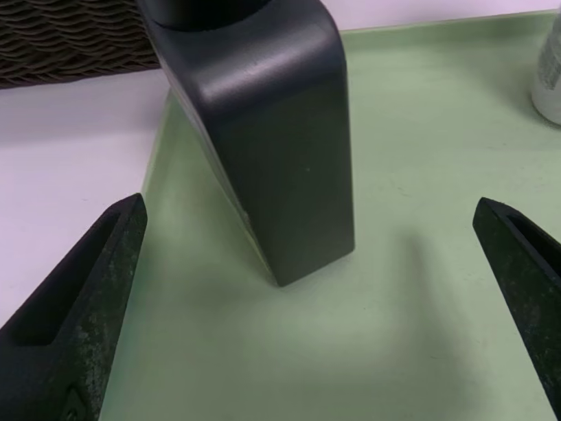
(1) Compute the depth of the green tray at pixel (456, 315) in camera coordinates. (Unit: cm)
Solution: The green tray at pixel (456, 315) appears at a camera distance of 15.3 centimetres.
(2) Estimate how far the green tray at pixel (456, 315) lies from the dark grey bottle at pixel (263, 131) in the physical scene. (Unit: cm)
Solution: The 3D distance between the dark grey bottle at pixel (263, 131) and the green tray at pixel (456, 315) comes to 10.1 centimetres.
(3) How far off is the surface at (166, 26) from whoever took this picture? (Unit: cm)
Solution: The camera is separated from the surface at (166, 26) by 9.4 centimetres.
